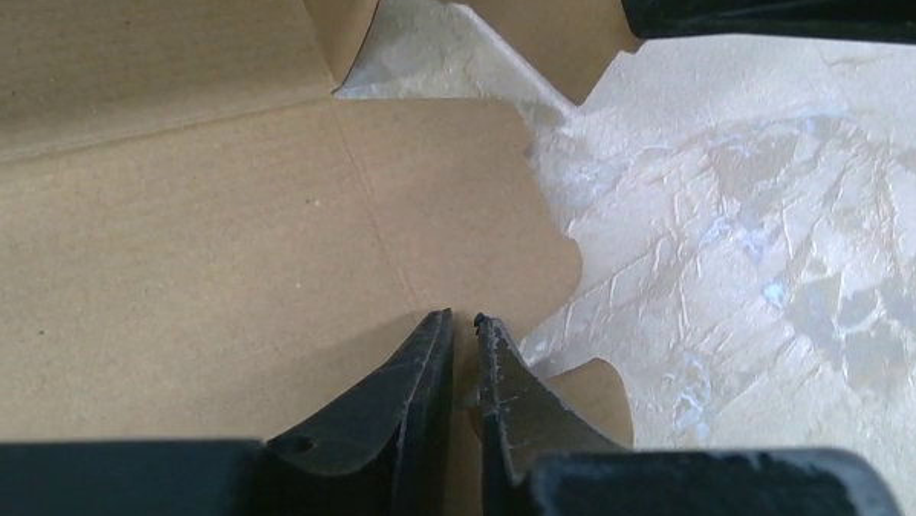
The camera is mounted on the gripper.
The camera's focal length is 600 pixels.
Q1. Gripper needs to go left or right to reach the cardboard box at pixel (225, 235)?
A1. left

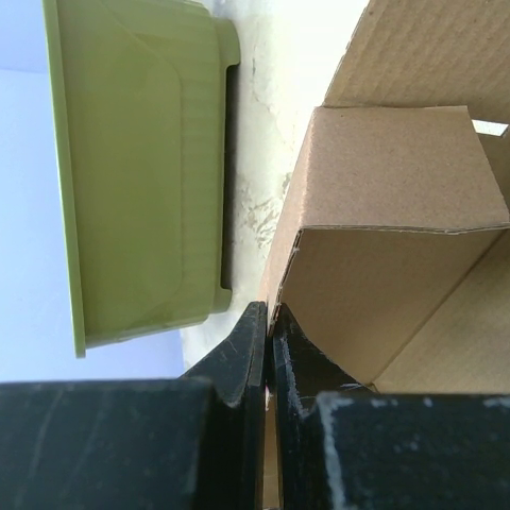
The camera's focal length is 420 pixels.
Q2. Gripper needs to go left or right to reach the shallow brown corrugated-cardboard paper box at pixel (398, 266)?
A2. right

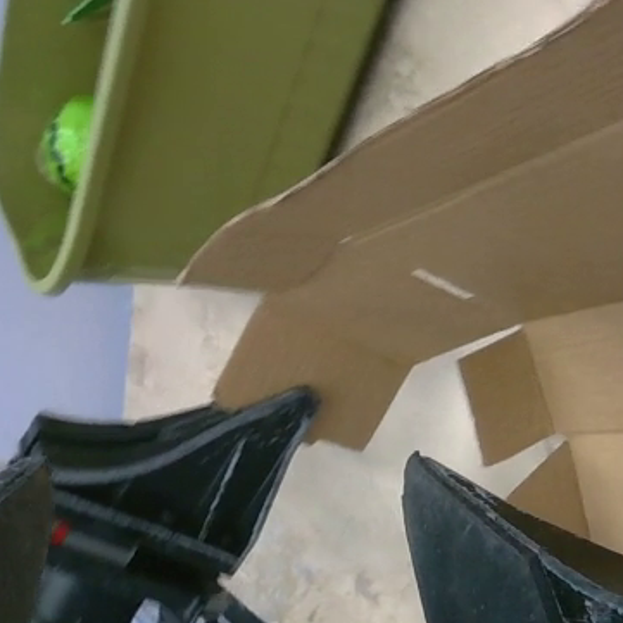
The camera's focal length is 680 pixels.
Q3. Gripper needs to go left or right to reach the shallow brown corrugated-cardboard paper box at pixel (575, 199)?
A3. right

